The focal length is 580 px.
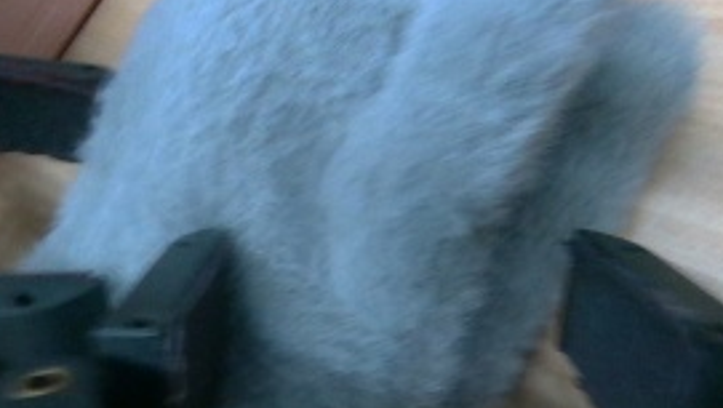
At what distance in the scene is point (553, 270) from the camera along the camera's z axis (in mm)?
98

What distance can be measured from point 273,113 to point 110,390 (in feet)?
0.196

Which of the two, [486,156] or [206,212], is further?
[206,212]

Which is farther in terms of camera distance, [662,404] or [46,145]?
[46,145]

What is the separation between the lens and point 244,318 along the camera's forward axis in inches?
4.04

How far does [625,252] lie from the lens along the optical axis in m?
0.087

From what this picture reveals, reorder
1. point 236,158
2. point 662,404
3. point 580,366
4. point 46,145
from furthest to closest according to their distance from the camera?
1. point 46,145
2. point 236,158
3. point 580,366
4. point 662,404

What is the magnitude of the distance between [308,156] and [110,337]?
5.2cm

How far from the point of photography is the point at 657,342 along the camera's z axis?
0.230 ft

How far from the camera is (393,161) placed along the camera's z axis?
3.81 inches

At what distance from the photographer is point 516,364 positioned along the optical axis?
0.107 meters

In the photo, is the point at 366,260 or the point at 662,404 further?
the point at 366,260

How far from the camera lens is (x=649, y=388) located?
0.071 meters

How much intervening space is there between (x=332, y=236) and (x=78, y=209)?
0.067 metres

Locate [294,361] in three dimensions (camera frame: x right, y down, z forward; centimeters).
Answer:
(-1.2, 2.8, 10.0)

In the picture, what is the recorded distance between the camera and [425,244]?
0.082 metres

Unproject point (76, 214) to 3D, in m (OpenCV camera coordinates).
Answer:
(-0.066, 0.002, 0.132)

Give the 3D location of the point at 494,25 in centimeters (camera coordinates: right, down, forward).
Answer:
(1.8, -2.4, 8.2)

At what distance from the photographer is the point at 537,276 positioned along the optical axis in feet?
0.316

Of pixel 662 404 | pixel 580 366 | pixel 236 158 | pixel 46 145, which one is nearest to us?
pixel 662 404

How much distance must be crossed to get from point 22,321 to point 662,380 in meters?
0.079

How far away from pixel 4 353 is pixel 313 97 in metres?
0.064

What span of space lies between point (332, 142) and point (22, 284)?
0.054 meters
